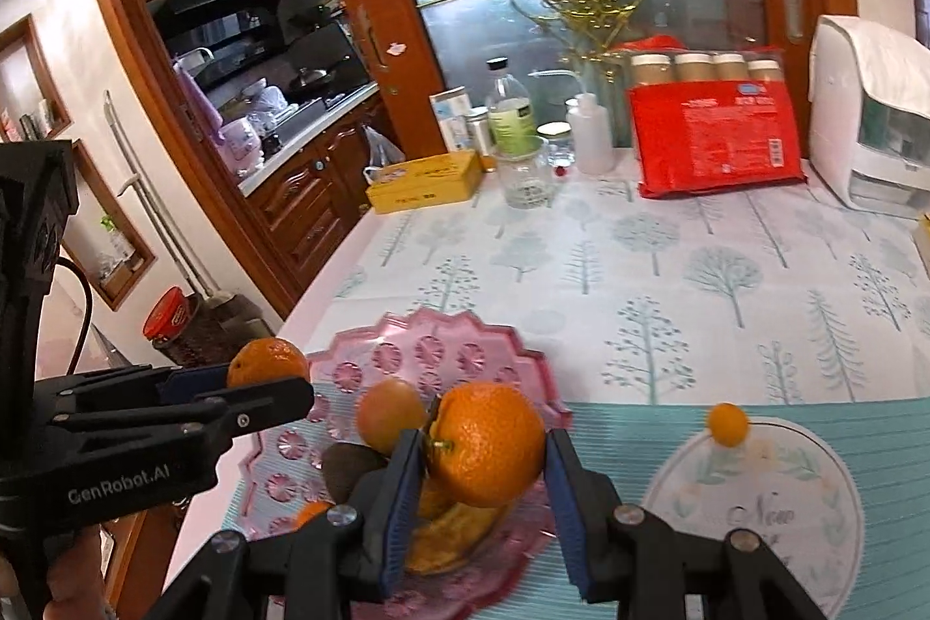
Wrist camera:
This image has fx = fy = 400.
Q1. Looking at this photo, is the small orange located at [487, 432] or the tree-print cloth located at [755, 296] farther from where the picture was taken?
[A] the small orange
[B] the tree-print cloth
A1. B

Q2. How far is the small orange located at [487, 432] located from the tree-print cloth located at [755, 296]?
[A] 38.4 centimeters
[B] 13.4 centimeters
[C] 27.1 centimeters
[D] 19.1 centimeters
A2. A

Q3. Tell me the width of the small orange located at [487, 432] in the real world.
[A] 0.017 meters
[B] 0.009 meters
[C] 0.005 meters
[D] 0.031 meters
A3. D

